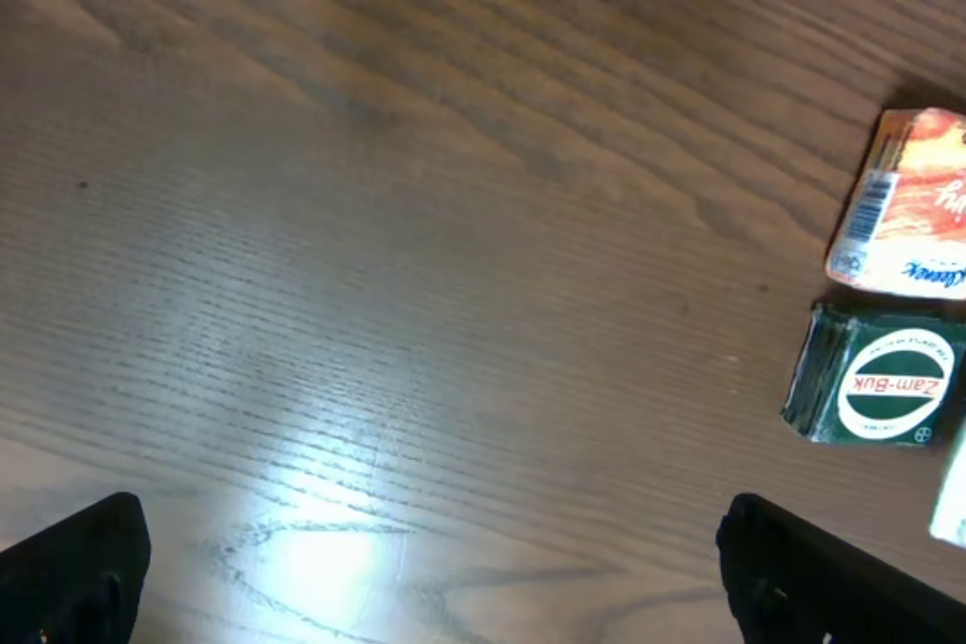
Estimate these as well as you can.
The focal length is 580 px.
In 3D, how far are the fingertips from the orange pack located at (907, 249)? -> 25.7 cm
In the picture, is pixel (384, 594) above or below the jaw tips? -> below
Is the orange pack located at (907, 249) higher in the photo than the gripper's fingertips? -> yes
